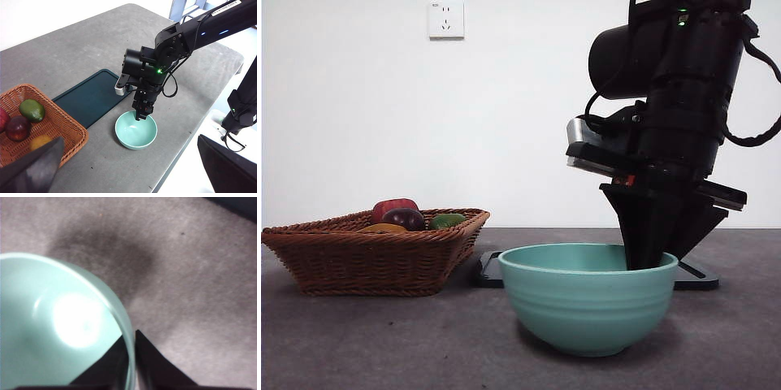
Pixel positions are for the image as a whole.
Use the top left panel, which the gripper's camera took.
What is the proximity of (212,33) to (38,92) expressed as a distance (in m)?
0.488

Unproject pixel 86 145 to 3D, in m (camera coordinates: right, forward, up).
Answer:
(-0.130, 0.522, -0.140)

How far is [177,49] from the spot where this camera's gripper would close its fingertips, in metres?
0.291

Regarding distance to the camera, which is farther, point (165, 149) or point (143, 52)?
point (165, 149)

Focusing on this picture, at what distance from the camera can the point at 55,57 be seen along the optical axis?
76.3 centimetres

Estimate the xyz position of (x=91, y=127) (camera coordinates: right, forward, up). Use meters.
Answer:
(-0.122, 0.564, -0.094)

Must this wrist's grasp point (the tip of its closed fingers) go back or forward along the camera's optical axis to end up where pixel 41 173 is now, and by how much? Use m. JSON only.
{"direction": "back", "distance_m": 0.026}

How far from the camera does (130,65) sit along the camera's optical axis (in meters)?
0.410

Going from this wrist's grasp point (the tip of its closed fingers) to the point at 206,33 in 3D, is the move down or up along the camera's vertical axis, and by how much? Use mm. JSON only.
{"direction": "up", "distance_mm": 149}

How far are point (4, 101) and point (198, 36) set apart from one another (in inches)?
21.47

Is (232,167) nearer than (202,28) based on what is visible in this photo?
Yes

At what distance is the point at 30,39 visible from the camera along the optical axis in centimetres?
82.6

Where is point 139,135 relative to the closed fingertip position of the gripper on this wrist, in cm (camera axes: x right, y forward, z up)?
(2.4, 43.0, -8.9)

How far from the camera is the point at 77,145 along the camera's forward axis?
1.495ft

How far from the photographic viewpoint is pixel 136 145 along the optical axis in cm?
52.8

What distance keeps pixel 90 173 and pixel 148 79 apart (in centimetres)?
28.3

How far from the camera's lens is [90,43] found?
86.2 cm

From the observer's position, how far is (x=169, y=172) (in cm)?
50.6

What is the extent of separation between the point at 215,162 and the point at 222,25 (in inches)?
12.19

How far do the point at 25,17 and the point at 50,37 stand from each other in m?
0.127

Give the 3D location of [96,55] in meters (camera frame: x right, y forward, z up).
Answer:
(-0.154, 0.803, 0.181)

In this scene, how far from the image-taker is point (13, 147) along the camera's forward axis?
0.486 metres

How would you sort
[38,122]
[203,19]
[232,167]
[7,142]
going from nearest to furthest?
[232,167] < [203,19] < [7,142] < [38,122]

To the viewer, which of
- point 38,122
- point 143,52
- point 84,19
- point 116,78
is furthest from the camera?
point 84,19

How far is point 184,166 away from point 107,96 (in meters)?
0.335

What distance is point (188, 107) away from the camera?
0.662 metres

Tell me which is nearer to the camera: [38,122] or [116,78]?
[38,122]
